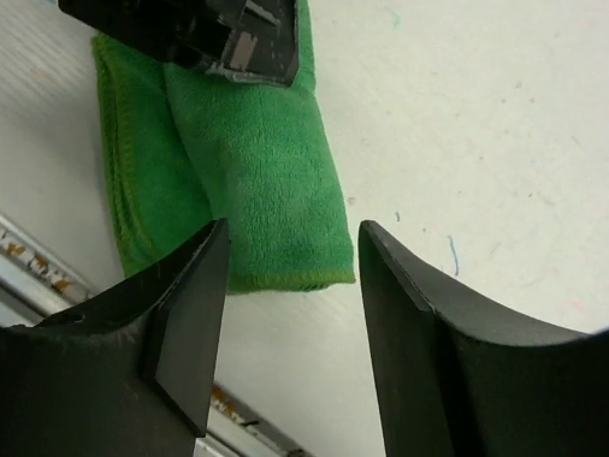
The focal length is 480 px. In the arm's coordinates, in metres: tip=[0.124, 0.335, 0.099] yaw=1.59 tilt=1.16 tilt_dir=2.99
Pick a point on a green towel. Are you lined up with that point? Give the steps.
Green towel: pixel (200, 147)
Where the gripper would land, going straight down: (267, 240)
Offset right in the image ≈ -0.024 m
Offset up in the image ≈ 0.037 m
Image right, in the arm's axes = (cos(yaw), sin(yaw)) = (cos(1.59), sin(1.59)) = (-0.019, 1.000)
Image up, in the arm's axes = (-sin(yaw), cos(yaw)) = (-1.000, -0.019)
Move = offset right * image right + offset up * image up = -0.024 * (-0.019, 1.000) + 0.037 * (-1.000, -0.019) = (-0.037, -0.025) m
Goal = tip + move = (0.124, 0.335) + (-0.037, -0.025) = (0.087, 0.310) m
Distance to move = sqrt((-0.037)^2 + (-0.025)^2) = 0.045 m
Lined up (within 0.02 m)? 0.045 >= 0.02, so no
